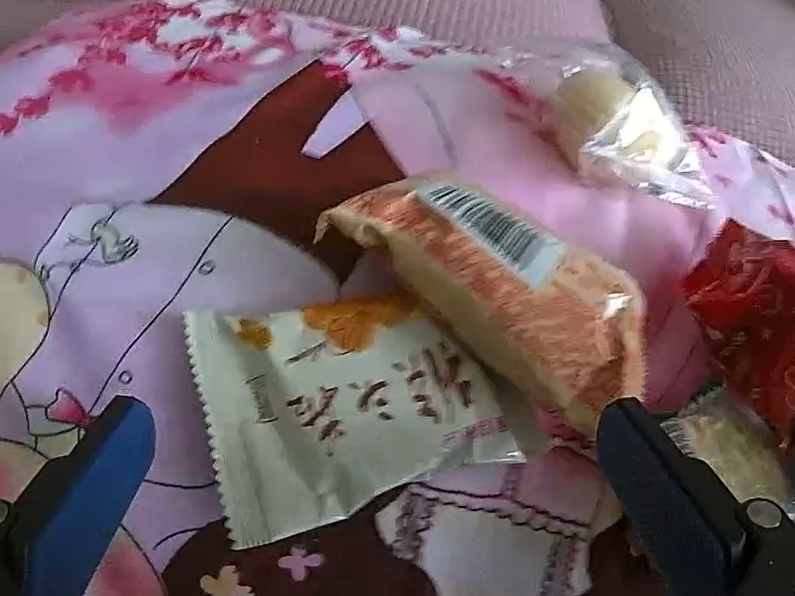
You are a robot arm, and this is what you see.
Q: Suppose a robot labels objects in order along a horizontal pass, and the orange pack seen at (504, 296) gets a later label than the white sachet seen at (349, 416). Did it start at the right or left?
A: Left
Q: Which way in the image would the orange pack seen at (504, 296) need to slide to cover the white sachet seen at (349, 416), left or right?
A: Left
